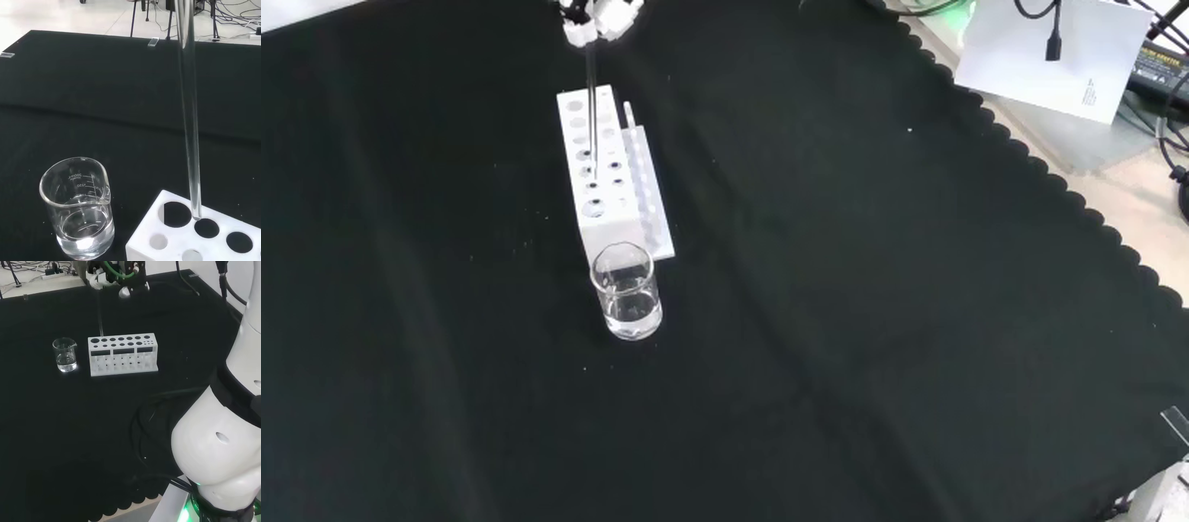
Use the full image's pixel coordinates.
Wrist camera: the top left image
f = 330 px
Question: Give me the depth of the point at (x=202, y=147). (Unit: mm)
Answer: I'd estimate 506 millimetres.

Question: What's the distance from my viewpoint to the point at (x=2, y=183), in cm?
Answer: 47.0 centimetres from the camera.

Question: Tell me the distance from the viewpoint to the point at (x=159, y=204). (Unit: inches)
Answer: Roughly 12.4 inches from the viewpoint.

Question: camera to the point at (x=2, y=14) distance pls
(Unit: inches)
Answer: Maybe 117.6 inches.

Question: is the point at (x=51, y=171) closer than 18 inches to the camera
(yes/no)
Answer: yes

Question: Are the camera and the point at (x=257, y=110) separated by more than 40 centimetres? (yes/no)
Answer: yes

